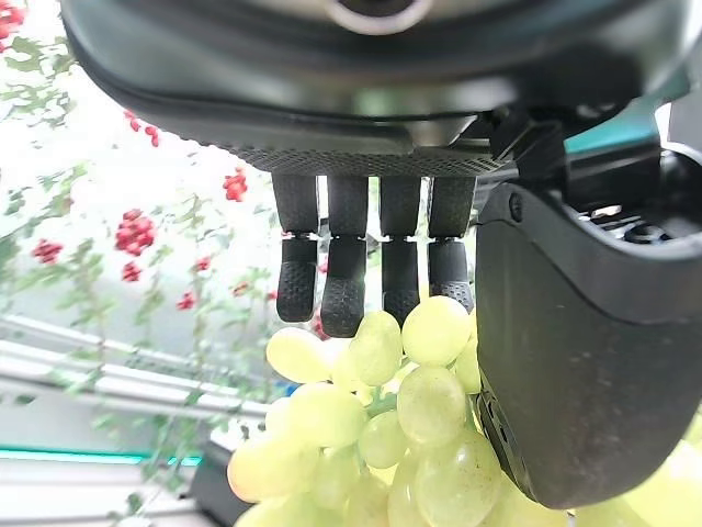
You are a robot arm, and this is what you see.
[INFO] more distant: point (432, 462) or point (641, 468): point (432, 462)
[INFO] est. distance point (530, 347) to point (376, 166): 59 millimeters
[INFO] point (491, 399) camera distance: 83 millimeters
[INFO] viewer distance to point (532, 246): 58 millimeters
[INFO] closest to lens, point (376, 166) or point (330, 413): point (376, 166)
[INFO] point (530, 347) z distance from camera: 64 millimeters
